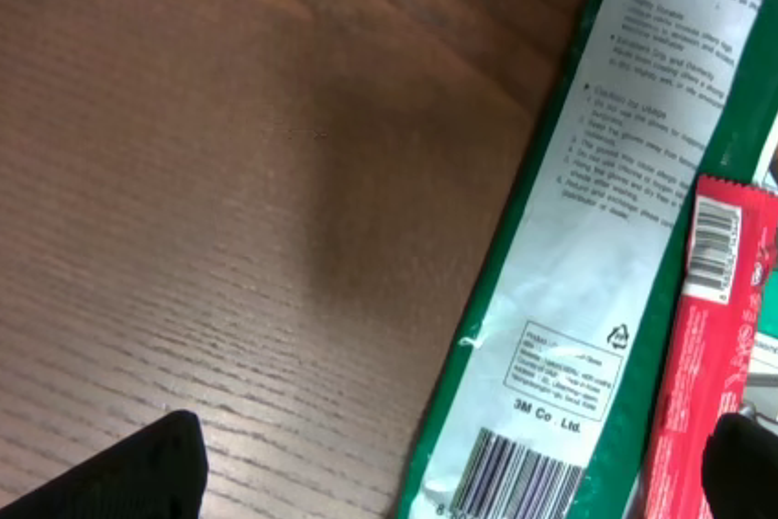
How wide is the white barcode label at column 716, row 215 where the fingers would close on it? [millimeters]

About 15 millimeters

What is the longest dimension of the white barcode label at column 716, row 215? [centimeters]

About 3.2 centimeters

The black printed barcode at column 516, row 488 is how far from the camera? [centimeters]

About 19.1 centimeters

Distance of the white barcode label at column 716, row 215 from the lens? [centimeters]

About 19.5 centimeters

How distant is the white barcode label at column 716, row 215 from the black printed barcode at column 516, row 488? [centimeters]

About 11.0 centimeters

